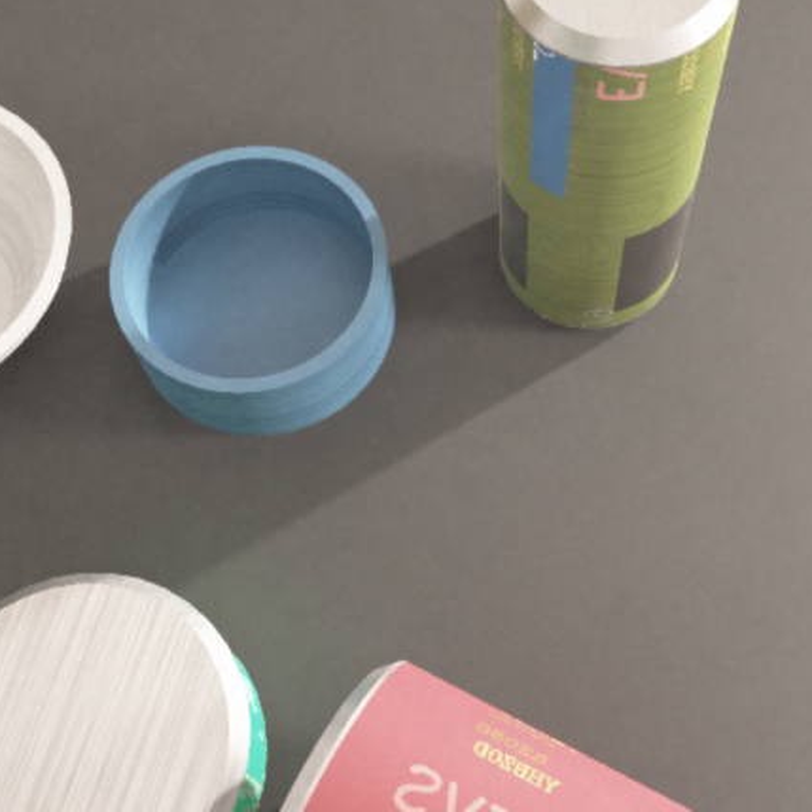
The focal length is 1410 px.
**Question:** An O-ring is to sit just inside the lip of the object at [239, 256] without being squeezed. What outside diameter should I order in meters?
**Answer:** 0.07

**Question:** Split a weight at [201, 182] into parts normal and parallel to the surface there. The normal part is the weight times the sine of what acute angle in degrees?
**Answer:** 1

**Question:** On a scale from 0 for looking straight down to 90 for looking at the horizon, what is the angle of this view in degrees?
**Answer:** 23

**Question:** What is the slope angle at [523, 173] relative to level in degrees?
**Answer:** 90

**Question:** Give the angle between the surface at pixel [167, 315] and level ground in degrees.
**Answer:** 0

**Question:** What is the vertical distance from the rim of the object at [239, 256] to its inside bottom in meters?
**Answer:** 0.03

